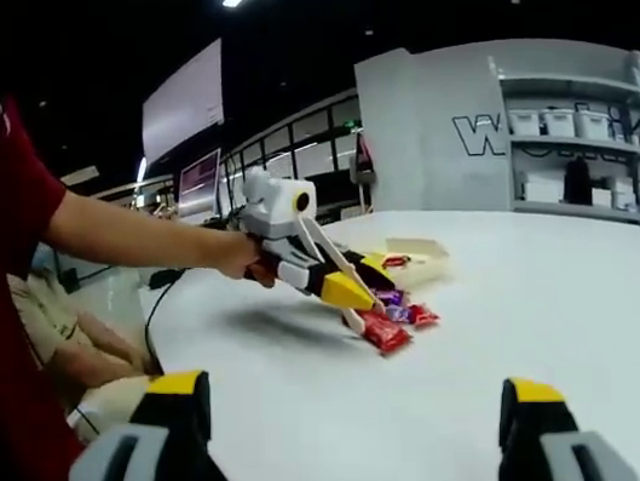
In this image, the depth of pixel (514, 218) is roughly 73.8 cm.
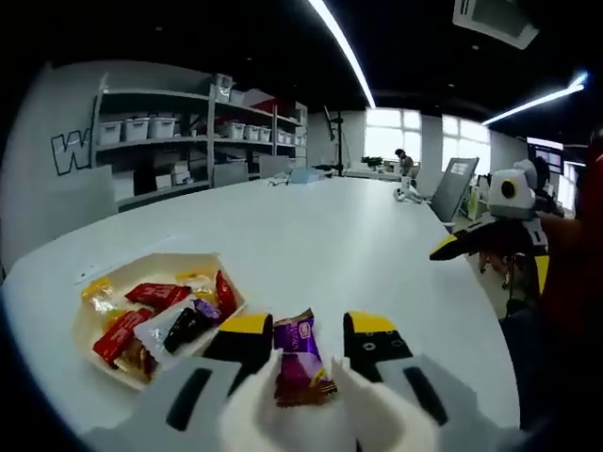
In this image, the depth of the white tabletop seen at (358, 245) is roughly 35.1 cm.
